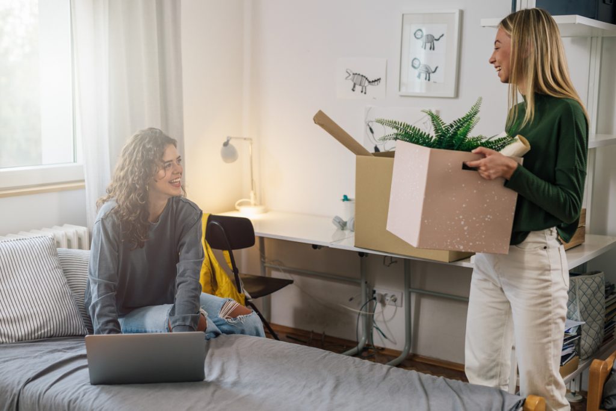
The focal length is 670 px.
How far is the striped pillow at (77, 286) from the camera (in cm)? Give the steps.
Endpoints: (84, 250), (87, 333)
Real size ≈ 31.6 cm
Size in the image = √((87 − 84)² + (333 − 250)²) = 83 px
Distance from the camera = focal length × real size ÷ size in the image = 670 × 31.6 ÷ 83 = 255.1 cm
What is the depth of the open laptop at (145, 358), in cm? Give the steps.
Endpoints: (86, 359), (206, 356)
Real size ≈ 33.5 cm
Size in the image = √((206 − 86)² + (359 − 356)²) = 120 px
Distance from the camera = focal length × real size ÷ size in the image = 670 × 33.5 ÷ 120 = 187.0 cm
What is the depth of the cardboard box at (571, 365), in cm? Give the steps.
Endpoints: (560, 374), (579, 360)
Real size ≈ 9.1 cm
Size in the image = √((579 − 560)² + (374 − 360)²) = 24 px
Distance from the camera = focal length × real size ÷ size in the image = 670 × 9.1 ÷ 24 = 254.0 cm
